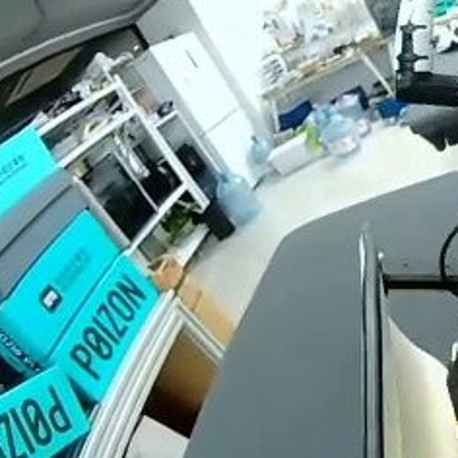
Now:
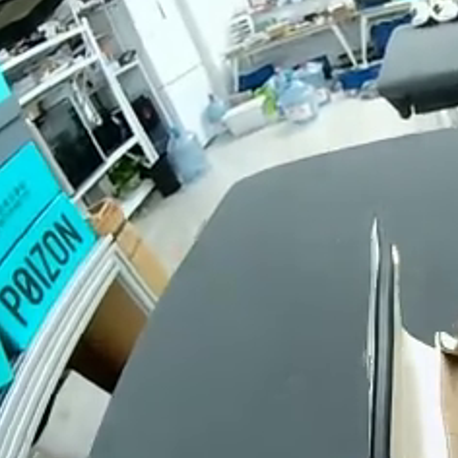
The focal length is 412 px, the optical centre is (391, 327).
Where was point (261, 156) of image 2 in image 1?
[310, 191]
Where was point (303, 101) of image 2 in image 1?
[345, 135]
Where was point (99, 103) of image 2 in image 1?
[144, 155]
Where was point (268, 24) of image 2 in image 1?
[299, 61]
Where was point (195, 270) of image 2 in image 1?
[255, 326]
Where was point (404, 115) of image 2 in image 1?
[439, 148]
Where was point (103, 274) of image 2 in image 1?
[169, 327]
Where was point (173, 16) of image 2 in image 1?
[205, 64]
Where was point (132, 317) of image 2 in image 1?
[202, 365]
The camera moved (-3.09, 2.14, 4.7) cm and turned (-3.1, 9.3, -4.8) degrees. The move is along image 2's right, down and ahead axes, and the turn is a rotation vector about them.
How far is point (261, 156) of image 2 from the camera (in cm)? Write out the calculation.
Match in image 1: (310, 191)
Lens distortion: too large to triangulate
Depth ≈ 312.3 cm
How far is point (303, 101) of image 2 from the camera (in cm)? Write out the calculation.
Match in image 1: (345, 135)
Lens distortion: too large to triangulate
Depth ≈ 331.7 cm
